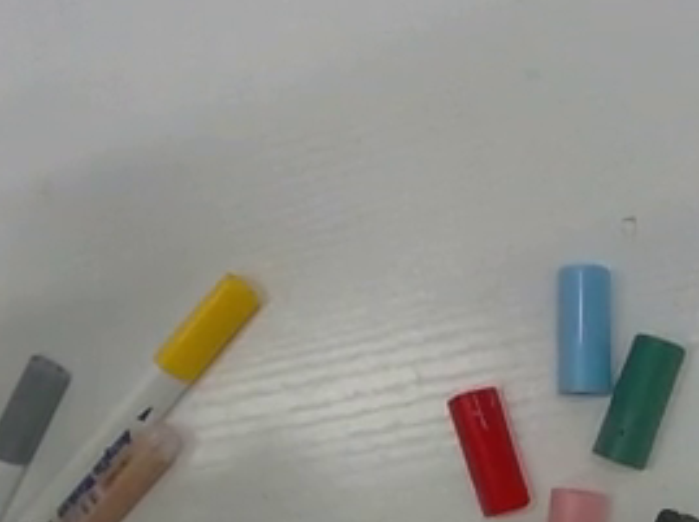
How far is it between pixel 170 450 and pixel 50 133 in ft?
0.330

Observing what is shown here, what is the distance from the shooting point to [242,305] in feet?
0.893

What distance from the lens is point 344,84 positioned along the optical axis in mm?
279

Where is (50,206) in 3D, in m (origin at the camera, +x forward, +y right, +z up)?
(0.304, -0.086, 0.015)

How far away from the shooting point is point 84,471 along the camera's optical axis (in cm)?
27.8

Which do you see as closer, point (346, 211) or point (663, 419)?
point (663, 419)

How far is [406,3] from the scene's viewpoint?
0.276 m

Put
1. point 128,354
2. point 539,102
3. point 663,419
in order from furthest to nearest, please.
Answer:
point 128,354
point 539,102
point 663,419

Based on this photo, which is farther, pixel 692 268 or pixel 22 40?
pixel 22 40

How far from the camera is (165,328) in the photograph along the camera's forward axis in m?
0.285

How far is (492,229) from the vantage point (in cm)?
25.8

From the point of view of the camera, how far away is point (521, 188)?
258 mm

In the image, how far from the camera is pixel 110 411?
0.932 feet

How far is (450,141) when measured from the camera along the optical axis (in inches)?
10.47

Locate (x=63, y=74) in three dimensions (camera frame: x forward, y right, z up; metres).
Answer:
(0.309, -0.082, 0.053)

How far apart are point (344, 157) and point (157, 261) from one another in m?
0.060

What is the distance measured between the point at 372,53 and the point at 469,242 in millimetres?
57

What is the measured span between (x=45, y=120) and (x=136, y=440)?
0.326 feet

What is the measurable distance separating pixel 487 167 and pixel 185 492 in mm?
117

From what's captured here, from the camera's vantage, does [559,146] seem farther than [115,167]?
No

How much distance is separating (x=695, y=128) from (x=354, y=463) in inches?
4.58

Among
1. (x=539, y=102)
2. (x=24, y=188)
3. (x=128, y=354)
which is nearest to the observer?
(x=539, y=102)

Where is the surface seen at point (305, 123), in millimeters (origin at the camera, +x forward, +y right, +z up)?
(280, -11, 36)
